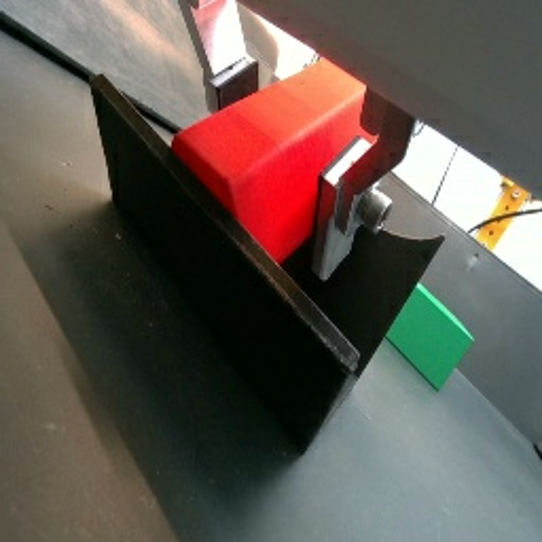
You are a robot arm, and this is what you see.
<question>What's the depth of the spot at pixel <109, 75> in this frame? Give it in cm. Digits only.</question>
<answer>30.1</answer>
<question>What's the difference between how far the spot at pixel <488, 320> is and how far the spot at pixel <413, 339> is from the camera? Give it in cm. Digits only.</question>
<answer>18.0</answer>
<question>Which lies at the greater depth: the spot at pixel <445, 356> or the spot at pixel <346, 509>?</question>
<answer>spot at pixel <445, 356></answer>
